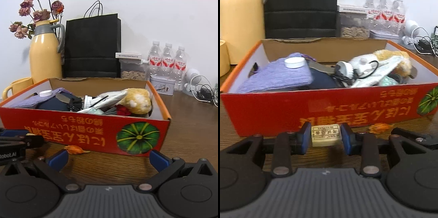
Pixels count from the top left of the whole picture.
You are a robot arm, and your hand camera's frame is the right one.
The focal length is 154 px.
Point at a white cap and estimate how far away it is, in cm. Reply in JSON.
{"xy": [294, 62], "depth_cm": 22.0}
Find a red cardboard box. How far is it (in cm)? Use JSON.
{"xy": [265, 106], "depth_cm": 15.1}
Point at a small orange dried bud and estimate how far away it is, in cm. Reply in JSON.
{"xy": [379, 127], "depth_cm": 19.3}
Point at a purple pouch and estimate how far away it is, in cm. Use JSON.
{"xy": [278, 76], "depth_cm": 19.4}
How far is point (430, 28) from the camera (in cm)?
63.7
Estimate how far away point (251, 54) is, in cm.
24.9
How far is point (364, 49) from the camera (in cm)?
38.2
